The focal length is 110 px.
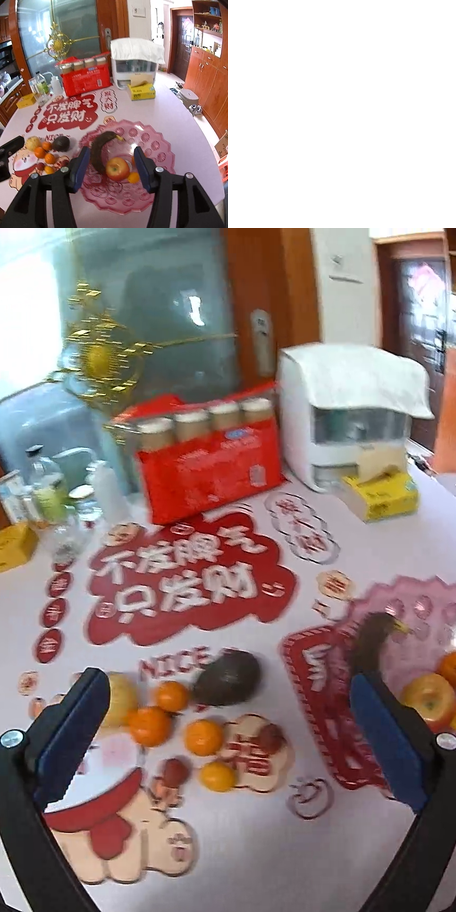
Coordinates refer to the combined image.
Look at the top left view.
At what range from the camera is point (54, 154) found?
335 millimetres

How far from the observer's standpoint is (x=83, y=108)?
0.52 meters

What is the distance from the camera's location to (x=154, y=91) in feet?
1.69

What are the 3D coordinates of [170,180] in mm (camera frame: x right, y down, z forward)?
(41, 47, 58)

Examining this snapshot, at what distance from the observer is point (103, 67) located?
57.4 centimetres

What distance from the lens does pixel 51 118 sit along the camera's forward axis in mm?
482

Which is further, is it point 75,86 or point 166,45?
point 166,45

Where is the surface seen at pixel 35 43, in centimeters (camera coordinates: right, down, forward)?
(-57.0, -53.3, 49.9)

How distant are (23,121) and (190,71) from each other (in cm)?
247.8

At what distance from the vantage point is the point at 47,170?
0.26 metres

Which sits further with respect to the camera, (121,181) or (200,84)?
(200,84)

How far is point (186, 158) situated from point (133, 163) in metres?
0.20

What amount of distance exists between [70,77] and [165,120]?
534 millimetres

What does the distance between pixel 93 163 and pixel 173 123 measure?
0.36m

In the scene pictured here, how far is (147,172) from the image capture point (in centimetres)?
7.2

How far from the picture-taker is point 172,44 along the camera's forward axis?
7.280ft

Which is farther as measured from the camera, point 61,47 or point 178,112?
point 61,47

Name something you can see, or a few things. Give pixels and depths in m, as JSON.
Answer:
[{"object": "pink scalloped plate", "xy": [155, 140], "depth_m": 0.302}, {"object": "cloth", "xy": [136, 49], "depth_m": 0.463}, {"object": "red apple", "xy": [117, 168], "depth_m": 0.240}, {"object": "dark brown banana", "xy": [98, 150], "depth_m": 0.283}, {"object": "yellow tissue box", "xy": [141, 92], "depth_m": 0.514}]
